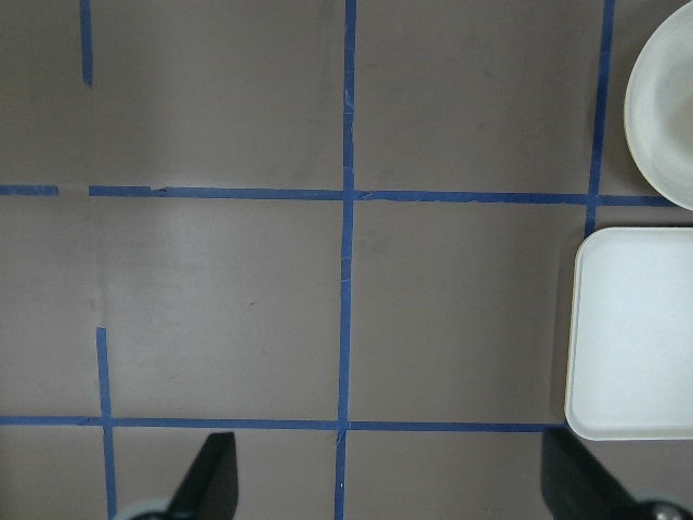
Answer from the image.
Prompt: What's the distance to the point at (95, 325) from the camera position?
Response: Measured from the camera, the point at (95, 325) is 50.9 centimetres away.

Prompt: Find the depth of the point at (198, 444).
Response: The distance between the camera and the point at (198, 444) comes out to 53.2 centimetres.

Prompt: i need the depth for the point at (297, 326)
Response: Relative to the camera, the point at (297, 326) sits at a depth of 51.1 centimetres.

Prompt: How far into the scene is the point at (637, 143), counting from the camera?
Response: In camera coordinates, the point at (637, 143) has a depth of 47.1 centimetres.

